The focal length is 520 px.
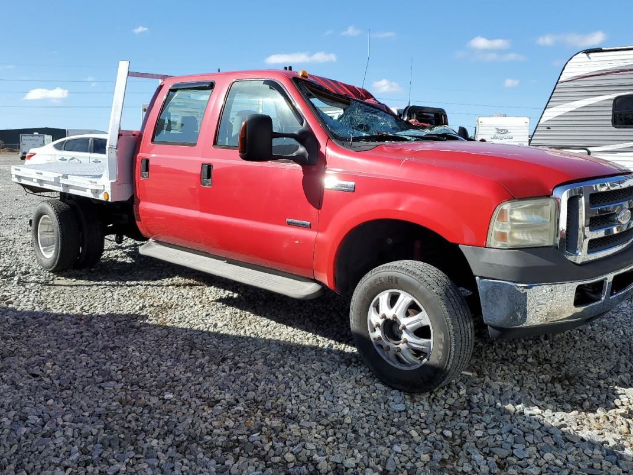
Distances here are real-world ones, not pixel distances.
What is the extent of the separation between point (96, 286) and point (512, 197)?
4226mm

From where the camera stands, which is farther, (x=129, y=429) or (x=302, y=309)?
(x=302, y=309)

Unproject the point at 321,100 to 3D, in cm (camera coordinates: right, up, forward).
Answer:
(4, 105, 396)

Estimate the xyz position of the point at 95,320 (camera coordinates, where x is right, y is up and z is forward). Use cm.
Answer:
(-181, -68, 432)

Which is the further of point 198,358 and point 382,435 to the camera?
point 198,358

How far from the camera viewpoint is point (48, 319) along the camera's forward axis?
4322 mm

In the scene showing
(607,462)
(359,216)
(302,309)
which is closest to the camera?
(607,462)

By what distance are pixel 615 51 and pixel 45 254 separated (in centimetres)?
955

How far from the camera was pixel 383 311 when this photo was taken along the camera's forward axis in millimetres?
3234

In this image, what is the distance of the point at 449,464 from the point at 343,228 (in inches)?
59.3

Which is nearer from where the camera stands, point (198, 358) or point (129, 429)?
point (129, 429)

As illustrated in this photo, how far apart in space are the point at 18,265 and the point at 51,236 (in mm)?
692

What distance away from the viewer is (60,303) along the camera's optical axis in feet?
15.6

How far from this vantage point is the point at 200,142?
14.2 feet

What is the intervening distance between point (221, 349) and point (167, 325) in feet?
2.33

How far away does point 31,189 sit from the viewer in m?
6.36

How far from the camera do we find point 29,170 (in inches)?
237

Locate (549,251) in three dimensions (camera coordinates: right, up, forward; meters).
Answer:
(1.25, -0.07, 2.81)

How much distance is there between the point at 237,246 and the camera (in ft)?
13.5

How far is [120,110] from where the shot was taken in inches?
197

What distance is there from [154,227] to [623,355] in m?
4.01

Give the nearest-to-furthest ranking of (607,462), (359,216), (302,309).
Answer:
(607,462) → (359,216) → (302,309)

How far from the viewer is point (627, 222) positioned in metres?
3.33
